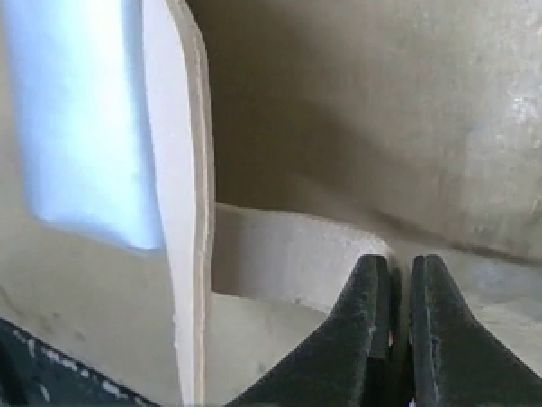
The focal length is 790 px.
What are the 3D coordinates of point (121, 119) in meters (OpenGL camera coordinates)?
(-0.037, 0.022, -0.212)

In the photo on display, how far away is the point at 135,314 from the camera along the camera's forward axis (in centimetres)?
30.6

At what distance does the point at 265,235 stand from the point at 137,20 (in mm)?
62

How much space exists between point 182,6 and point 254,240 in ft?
0.167

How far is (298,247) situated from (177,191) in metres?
0.028

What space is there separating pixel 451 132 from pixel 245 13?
0.194ft

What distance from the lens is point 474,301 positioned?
16.5 centimetres

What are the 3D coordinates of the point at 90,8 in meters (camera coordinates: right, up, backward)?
(-0.043, 0.048, -0.200)

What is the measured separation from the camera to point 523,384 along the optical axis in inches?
3.20

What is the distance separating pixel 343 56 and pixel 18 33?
103 mm

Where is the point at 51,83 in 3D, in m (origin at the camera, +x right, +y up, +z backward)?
(-0.058, 0.032, -0.223)

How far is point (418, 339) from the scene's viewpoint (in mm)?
100

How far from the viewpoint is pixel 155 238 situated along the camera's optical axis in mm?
226

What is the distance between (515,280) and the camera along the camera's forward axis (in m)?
0.153

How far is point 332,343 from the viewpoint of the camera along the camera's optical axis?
98mm

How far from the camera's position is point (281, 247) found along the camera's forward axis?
17.2cm

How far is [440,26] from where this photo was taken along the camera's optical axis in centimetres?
14.0

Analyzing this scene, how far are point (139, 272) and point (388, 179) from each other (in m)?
0.139
